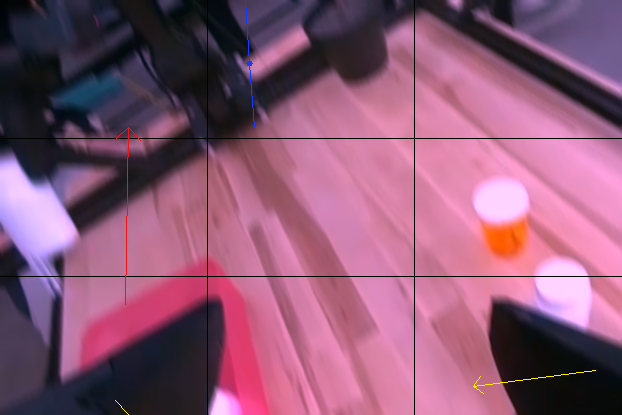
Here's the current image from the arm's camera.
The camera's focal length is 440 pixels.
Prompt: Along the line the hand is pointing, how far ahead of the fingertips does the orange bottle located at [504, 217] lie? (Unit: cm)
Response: ~26.5 cm.

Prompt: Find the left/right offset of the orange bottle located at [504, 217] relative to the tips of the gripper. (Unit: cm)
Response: Right by 14.5 cm.

